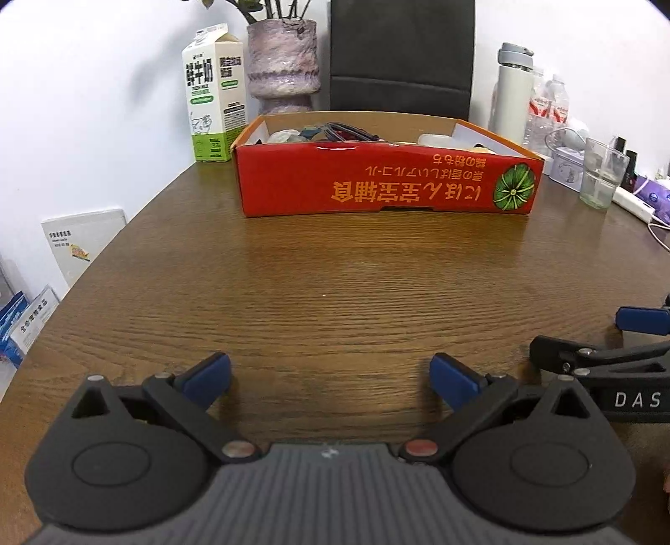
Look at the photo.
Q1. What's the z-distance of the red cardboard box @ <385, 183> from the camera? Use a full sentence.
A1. The camera depth at the red cardboard box @ <385, 183> is 27.5 centimetres.

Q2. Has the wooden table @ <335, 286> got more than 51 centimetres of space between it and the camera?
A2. no

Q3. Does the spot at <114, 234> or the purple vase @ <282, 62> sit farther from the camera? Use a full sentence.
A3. Given the spot at <114, 234> and the purple vase @ <282, 62>, the farther one from the lens is the spot at <114, 234>.

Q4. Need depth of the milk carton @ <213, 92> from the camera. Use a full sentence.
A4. As far as I can tell, the milk carton @ <213, 92> is 37.8 centimetres from the camera.

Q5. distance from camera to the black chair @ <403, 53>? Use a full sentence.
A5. The black chair @ <403, 53> has a depth from the camera of 41.8 centimetres.

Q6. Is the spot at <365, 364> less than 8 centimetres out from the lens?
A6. no

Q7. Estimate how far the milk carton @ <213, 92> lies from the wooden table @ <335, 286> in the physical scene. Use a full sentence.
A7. The estimated distance from the milk carton @ <213, 92> to the wooden table @ <335, 286> is 37.3 centimetres.

